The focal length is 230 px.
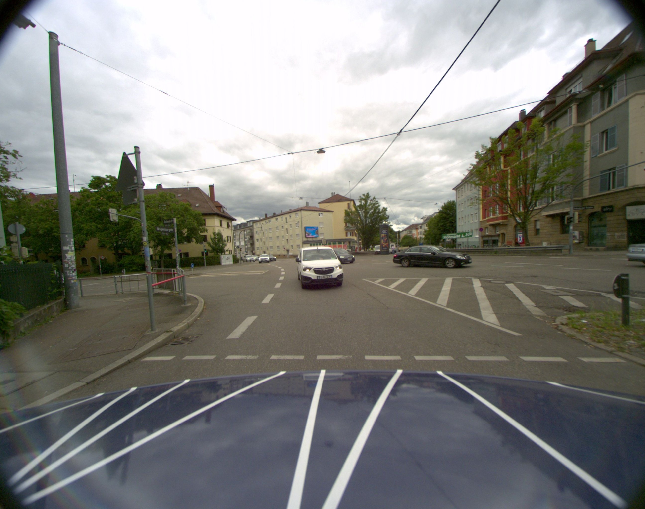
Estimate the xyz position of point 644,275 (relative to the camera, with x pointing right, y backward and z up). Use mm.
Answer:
(12367, -8730, -713)

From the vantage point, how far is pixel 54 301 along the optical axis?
7.37 meters

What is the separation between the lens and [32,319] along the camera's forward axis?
5564 millimetres

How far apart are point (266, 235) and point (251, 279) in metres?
62.4

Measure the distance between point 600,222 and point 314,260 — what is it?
27.1 m

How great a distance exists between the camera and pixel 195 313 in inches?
263

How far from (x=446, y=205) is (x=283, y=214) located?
44988mm

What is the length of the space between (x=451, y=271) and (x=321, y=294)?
8665mm

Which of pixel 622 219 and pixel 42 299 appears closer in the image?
pixel 42 299

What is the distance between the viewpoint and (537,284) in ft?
27.6

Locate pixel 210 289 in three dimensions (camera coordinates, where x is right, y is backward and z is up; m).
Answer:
(-5.99, -11.98, -1.73)

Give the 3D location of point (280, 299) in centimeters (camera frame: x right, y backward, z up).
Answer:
(-160, -835, -157)

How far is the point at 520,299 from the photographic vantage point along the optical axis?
6.66 metres

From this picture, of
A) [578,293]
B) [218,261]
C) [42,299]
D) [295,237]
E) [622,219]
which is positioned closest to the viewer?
[42,299]

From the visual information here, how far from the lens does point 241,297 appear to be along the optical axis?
358 inches

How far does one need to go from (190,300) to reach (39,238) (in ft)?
132

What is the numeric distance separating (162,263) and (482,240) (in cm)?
5672

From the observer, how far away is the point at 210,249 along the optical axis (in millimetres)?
40516

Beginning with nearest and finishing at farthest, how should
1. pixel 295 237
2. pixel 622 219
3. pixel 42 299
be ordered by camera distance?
pixel 42 299, pixel 622 219, pixel 295 237

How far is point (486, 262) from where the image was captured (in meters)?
16.8

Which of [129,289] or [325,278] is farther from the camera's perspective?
[129,289]

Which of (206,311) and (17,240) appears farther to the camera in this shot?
(17,240)

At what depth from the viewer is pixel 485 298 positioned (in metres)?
6.96
